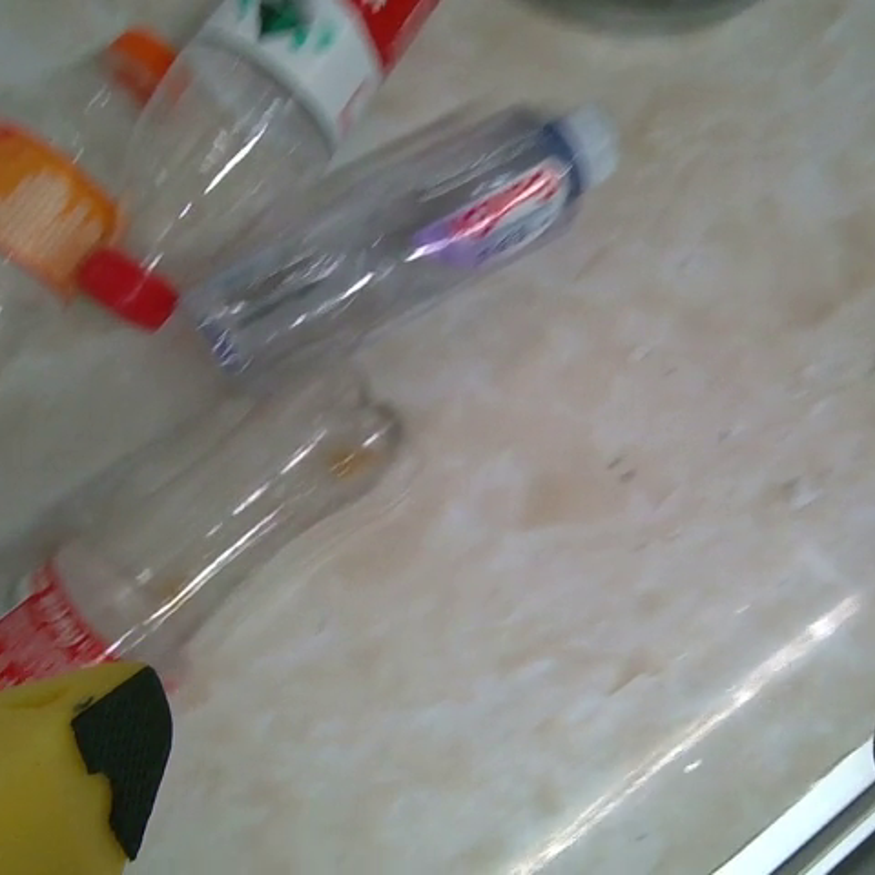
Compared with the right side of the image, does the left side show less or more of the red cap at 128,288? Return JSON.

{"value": "more"}

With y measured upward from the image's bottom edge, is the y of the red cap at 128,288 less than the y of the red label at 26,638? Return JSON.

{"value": "no"}

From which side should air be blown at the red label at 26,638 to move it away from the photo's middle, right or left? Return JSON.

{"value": "right"}

